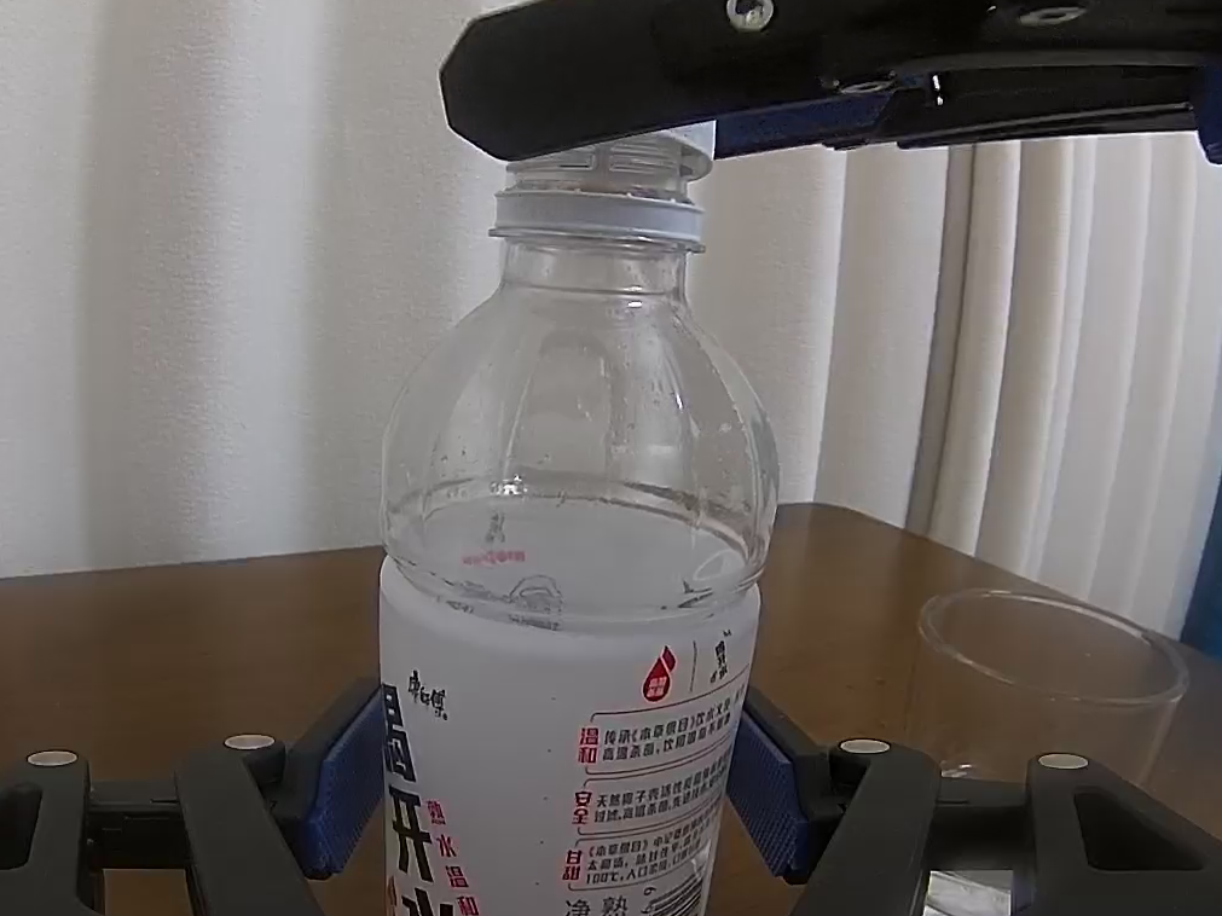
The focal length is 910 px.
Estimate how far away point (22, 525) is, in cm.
41.1
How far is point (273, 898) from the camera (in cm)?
6.9
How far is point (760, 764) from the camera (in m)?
0.120
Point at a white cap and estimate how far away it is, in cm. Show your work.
Pixel: (626, 190)
Opposite edges: (508, 173), (688, 184)
Size in pixels = sqrt((688 - 508)^2 + (184 - 173)^2) = 180 px
True size ≈ 2.4 cm
Depth = focal length * true size / size in pixels = 910 * 2.4 / 180 = 12.1 cm
